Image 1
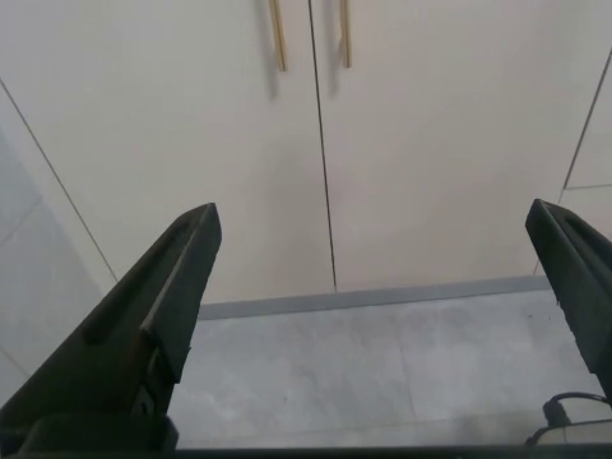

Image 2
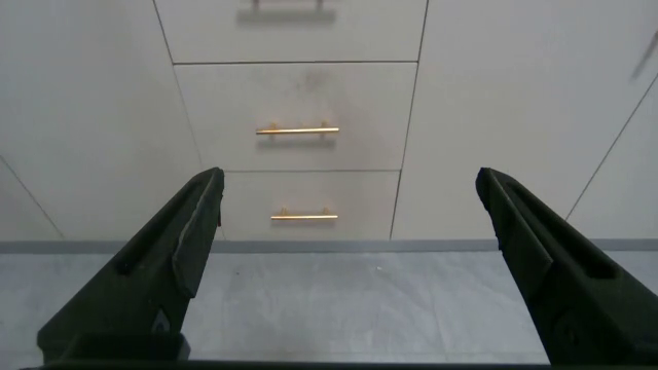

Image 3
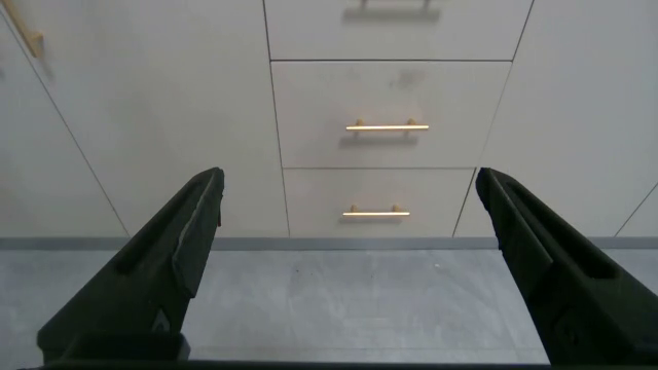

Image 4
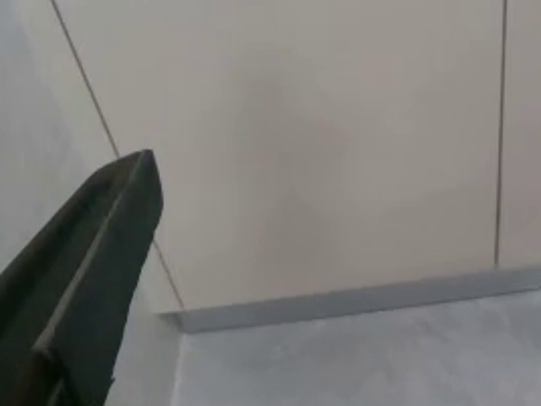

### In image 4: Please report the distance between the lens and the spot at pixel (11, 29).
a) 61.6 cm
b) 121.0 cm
a

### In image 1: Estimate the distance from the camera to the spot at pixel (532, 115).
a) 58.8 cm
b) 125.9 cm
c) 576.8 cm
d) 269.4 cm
a

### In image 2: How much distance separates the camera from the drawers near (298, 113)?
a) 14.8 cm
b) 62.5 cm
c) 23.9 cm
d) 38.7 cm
b

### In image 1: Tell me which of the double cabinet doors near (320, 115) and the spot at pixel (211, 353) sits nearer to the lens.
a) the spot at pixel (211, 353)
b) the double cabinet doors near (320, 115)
b

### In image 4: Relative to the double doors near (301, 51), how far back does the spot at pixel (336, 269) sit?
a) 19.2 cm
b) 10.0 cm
a

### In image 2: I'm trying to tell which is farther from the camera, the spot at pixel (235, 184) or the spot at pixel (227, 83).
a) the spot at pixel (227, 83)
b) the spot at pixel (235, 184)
b

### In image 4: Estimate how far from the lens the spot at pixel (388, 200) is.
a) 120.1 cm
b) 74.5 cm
b

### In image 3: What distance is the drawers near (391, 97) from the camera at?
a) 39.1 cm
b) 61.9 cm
b

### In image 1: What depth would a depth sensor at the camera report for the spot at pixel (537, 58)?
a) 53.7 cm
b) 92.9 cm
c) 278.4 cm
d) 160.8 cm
a

